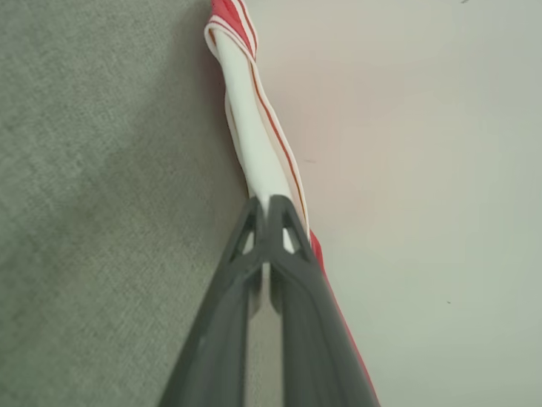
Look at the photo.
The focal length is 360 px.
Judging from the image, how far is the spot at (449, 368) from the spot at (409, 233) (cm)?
Roughly 42.1 cm.
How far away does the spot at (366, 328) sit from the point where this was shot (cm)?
Roughly 80.6 cm.
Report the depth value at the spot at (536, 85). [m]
Roughly 0.480 m.
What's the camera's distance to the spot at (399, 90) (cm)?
Roughly 51.2 cm.
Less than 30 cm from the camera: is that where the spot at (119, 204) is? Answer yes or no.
Yes.
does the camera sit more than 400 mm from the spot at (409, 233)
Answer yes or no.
Yes.
